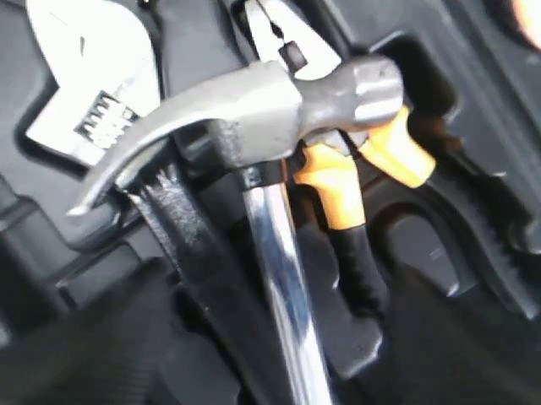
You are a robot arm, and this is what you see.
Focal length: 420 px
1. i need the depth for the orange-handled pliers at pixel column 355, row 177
I'd say 14.0 centimetres.
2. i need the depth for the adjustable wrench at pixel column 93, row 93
I'd say 13.1 centimetres.
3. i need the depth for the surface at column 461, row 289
I'd say 14.7 centimetres.
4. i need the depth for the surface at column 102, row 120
I'd say 13.1 centimetres.
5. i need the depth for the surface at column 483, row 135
I'd say 13.8 centimetres.
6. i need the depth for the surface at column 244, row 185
I'd say 12.2 centimetres.
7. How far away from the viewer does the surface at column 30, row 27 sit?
Close to 12.9 centimetres.
